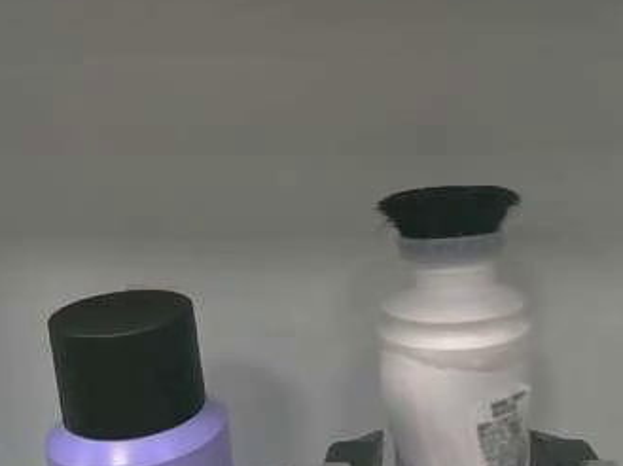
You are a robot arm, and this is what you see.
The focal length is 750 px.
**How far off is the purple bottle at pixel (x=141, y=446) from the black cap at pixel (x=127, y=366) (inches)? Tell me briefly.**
Somewhere around 0.8 inches.

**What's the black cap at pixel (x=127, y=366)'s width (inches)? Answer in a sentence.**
I'd estimate 1.3 inches.

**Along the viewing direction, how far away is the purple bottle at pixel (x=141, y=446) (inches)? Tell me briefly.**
6.9 inches, roughly.

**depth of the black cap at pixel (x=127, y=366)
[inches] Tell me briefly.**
6.8 inches or so.

